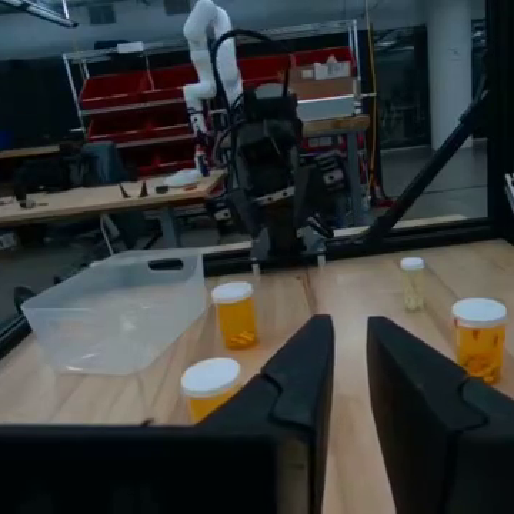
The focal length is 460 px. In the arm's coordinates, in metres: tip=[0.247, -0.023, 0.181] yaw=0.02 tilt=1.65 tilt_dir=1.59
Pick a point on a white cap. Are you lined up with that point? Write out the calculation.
White cap: at (212, 377)
Where the gripper would land if lowered vertically: below the image
Gap right in the image ~ -0.102 m
Gap up in the image ~ 0.210 m
Image right, in the arm's axes = (cos(yaw), sin(yaw)) = (cos(0.02), sin(0.02)) = (1.000, 0.020)
Image up, in the arm's axes = (-sin(yaw), cos(yaw)) = (-0.020, 1.000)
Move = gap right * image right + gap up * image up = -0.102 * (1.000, 0.020) + 0.210 * (-0.020, 1.000) = (-0.106, 0.208) m
New position = tip + move = (0.247, -0.023) + (-0.106, 0.208) = (0.141, 0.185) m
Distance to move = sqrt((-0.106)**2 + 0.208**2) = 0.233 m
Lined up (within 0.02 m)? 0.233 >= 0.02, so no
